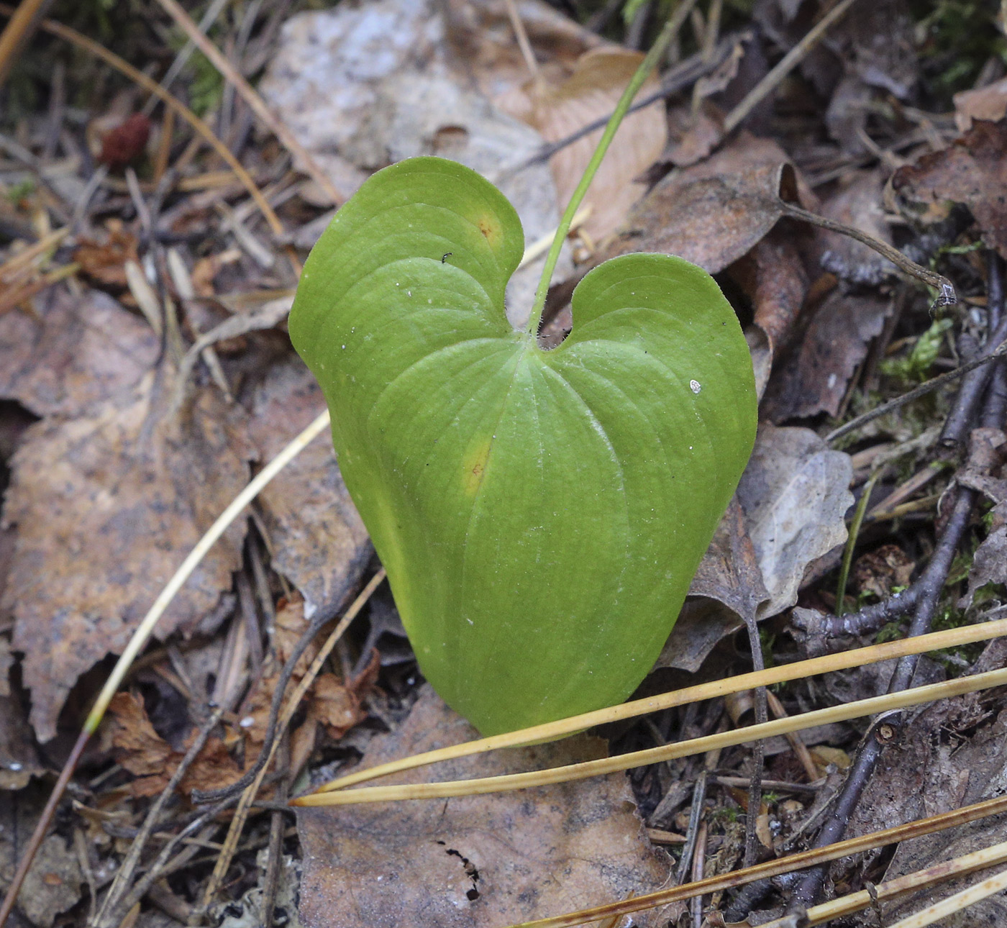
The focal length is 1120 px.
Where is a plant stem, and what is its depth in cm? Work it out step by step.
Pixel: (853, 542)
Edges: (836, 613), (875, 470)
Size in pixels = √((875 − 836)² + (613 − 470)²) = 148 px
True size ≈ 1.5 cm
Depth = focal length × true size ÷ size in pixels = 1120 × 1.5 ÷ 148 = 11.4 cm
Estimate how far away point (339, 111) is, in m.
0.164
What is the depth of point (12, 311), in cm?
15.5
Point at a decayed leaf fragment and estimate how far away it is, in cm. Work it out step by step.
Pixel: (475, 840)
Edges: (303, 849), (641, 831)
Size in pixels = √((641 − 303)² + (849 − 831)²) = 338 px
True size ≈ 3.2 cm
Depth = focal length × true size ÷ size in pixels = 1120 × 3.2 ÷ 338 = 10.6 cm
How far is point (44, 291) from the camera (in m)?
0.158
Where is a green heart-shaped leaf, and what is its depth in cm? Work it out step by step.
Pixel: (520, 440)
Edges: (403, 162), (629, 690)
Size in pixels = √((629 − 403)² + (690 − 162)²) = 574 px
True size ≈ 5.0 cm
Depth = focal length × true size ÷ size in pixels = 1120 × 5.0 ÷ 574 = 9.8 cm
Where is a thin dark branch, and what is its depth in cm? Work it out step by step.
Pixel: (898, 683)
Edges: (807, 904), (969, 490)
Size in pixels = √((969 − 807)² + (904 − 490)²) = 445 px
True size ≈ 4.0 cm
Depth = focal length × true size ÷ size in pixels = 1120 × 4.0 ÷ 445 = 10.1 cm
